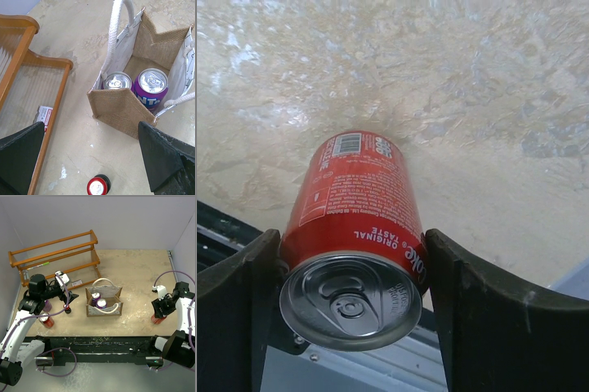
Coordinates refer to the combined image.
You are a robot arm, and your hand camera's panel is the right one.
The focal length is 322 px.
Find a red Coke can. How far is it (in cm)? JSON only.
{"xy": [358, 212], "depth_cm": 12.5}
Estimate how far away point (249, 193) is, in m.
0.251
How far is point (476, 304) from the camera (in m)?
0.084
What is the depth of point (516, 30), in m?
0.182
